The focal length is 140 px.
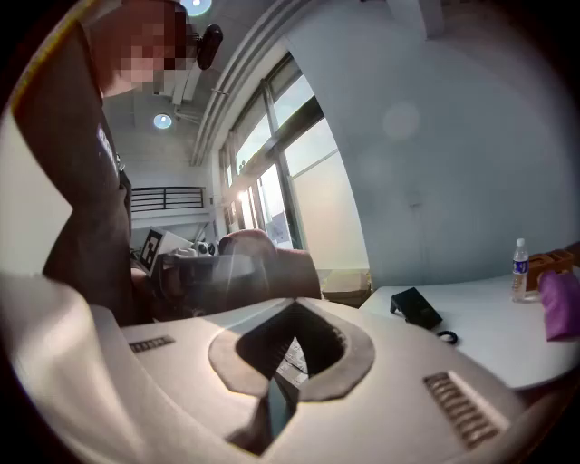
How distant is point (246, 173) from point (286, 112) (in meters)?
1.23

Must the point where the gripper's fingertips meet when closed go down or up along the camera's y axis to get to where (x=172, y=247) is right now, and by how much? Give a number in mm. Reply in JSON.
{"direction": "up", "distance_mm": 29}

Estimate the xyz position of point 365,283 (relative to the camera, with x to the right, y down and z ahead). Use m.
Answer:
(0.457, 0.328, 0.748)

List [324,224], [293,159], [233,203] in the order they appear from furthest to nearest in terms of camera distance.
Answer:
[233,203], [293,159], [324,224]

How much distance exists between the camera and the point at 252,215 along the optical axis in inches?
96.12

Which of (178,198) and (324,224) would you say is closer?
(324,224)

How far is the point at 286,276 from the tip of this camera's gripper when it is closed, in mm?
28

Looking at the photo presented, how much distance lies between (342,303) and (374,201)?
0.67 m

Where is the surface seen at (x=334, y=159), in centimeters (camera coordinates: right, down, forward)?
(44.7, -72.6, 127.2)

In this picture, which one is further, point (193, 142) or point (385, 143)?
point (193, 142)

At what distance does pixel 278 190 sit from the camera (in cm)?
191.0

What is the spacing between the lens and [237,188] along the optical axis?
2700mm

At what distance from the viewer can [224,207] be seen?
352.3 centimetres

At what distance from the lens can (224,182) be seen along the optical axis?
3405mm

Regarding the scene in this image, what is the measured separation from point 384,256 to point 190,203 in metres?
4.90

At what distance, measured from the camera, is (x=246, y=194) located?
100.39 inches

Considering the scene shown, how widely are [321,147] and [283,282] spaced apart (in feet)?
5.27

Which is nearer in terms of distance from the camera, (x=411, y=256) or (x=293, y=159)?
(x=411, y=256)

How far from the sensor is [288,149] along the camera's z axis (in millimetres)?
1702

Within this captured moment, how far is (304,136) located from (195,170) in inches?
166.92

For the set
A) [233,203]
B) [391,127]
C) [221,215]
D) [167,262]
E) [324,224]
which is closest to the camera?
[167,262]

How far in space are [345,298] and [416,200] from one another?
0.71 m

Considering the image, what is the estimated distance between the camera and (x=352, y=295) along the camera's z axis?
72.3 centimetres

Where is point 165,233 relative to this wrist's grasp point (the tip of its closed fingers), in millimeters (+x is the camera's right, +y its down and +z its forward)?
(-159, -48, 36)

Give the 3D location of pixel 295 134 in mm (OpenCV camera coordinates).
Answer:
(59, -1190, 1503)

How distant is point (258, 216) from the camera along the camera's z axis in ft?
7.56

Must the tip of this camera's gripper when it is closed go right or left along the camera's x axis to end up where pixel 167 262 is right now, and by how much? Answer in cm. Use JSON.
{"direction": "left", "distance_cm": 13.8}
